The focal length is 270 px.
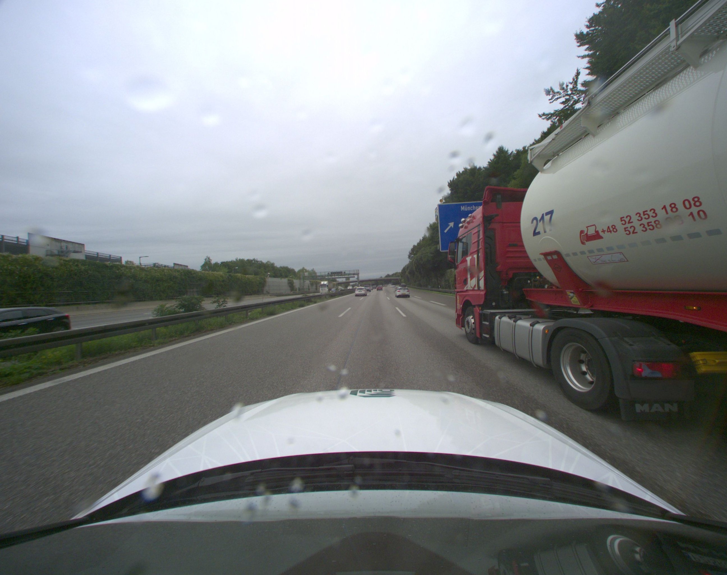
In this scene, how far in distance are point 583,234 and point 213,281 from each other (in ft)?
162

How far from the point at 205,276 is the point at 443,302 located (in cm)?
3731

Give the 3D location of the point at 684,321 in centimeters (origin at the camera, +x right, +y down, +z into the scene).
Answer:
(343, 38, 295)

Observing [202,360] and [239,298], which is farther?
[239,298]

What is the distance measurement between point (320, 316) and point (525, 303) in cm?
1025

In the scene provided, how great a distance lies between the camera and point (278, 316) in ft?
48.4

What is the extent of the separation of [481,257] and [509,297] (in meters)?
1.21

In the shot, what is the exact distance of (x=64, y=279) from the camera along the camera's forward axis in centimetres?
2368

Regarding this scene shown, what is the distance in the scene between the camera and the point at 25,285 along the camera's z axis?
13723 mm

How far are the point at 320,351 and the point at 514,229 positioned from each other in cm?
508

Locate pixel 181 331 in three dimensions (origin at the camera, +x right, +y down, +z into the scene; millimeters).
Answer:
(-6369, 1517, 9232)

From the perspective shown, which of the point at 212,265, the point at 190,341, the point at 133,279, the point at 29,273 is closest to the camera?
the point at 190,341

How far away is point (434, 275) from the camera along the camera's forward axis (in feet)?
199

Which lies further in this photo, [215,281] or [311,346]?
[215,281]

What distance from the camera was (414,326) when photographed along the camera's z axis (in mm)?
10193

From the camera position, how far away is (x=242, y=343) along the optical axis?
753 cm

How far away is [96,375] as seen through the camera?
16.1 feet

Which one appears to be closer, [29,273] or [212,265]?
[29,273]

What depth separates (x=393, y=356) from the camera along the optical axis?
6003 mm

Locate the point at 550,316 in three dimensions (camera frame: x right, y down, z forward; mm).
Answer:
(3358, 564, 5020)

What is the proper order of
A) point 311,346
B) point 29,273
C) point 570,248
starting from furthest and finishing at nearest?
point 29,273, point 311,346, point 570,248

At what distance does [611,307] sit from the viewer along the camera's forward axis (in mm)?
3515

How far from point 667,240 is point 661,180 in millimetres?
538
